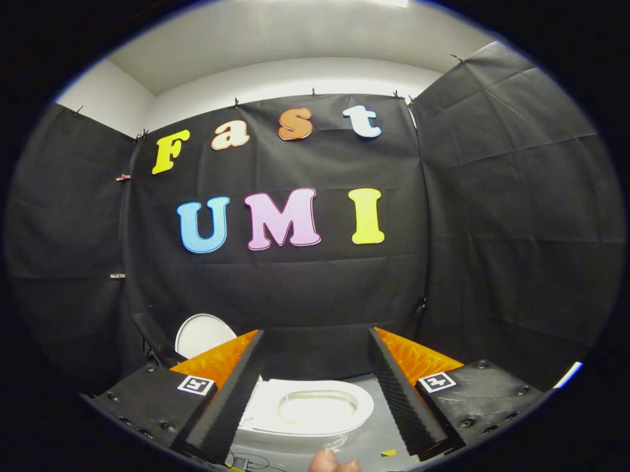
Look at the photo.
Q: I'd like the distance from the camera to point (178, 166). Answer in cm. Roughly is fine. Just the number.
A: 105
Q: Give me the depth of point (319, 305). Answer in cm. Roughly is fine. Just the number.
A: 101
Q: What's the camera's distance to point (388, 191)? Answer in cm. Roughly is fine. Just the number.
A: 102
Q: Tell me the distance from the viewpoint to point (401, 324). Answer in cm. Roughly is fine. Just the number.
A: 101
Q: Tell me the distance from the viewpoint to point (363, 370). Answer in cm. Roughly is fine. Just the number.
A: 102
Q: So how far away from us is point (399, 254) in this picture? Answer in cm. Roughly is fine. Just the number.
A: 100
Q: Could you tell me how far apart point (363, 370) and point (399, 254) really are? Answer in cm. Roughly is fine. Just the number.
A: 86
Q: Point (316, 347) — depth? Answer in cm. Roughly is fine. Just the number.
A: 101
